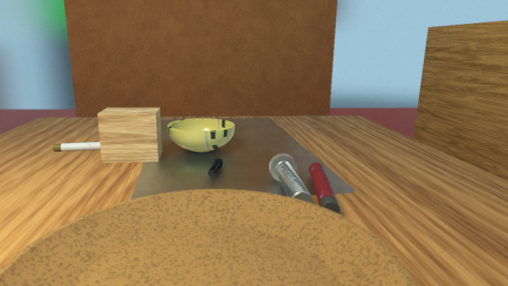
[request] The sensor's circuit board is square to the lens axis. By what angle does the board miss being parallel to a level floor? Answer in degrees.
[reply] 75
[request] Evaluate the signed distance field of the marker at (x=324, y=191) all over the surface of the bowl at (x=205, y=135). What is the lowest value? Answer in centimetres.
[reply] 12.9
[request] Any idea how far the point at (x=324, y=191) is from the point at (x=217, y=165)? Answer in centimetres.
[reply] 14.7
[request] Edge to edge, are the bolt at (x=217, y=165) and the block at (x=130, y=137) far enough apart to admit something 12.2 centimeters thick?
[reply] no
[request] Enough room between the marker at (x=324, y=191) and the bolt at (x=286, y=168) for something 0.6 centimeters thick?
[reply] yes
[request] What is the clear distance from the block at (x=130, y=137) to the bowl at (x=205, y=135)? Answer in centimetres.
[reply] 0.9
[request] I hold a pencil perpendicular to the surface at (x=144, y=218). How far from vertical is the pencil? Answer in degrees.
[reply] 31
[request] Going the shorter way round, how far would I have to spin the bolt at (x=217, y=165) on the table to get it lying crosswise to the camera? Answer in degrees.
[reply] 83
